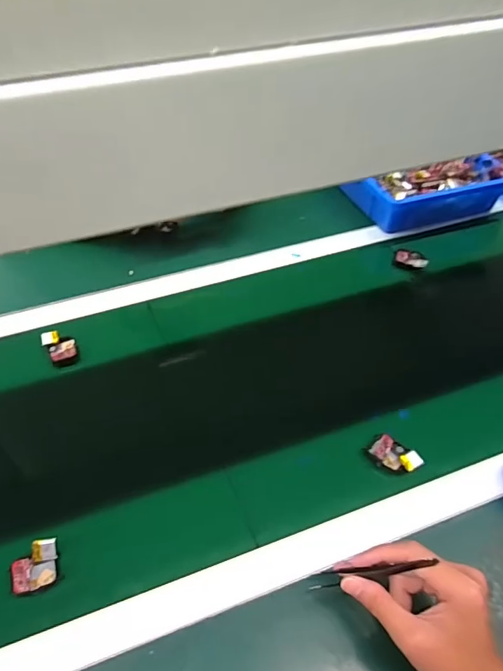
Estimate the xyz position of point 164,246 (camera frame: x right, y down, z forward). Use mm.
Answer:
(-151, -146, 791)

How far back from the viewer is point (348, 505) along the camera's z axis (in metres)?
0.465

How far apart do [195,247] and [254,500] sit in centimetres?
47.9

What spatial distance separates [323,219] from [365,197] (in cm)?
7.5

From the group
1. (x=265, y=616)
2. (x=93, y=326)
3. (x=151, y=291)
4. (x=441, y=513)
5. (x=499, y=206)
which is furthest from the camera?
(x=499, y=206)

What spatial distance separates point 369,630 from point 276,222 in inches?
24.93

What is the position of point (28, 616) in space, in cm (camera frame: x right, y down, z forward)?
(-20.3, 25.4, 35.6)

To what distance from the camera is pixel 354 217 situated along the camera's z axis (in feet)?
2.750

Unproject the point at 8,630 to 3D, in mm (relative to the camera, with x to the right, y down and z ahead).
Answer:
(-215, 260, 345)

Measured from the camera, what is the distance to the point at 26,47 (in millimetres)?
107

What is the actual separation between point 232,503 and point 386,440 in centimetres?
18.7

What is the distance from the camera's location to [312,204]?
2.694ft

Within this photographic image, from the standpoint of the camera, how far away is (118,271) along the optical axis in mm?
760

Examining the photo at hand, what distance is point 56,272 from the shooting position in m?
0.719

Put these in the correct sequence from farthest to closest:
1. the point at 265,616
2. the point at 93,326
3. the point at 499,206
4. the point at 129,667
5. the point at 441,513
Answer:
the point at 499,206 > the point at 93,326 > the point at 441,513 > the point at 265,616 > the point at 129,667

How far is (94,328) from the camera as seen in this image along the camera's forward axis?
1.997ft

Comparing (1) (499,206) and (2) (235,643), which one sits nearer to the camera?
(2) (235,643)

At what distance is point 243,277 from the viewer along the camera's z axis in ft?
2.359

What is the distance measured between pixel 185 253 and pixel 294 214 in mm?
196

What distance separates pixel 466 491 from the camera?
1.586 feet

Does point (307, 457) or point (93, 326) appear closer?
point (307, 457)

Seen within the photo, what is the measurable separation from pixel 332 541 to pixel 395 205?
536 mm

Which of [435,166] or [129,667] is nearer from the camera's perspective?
[129,667]
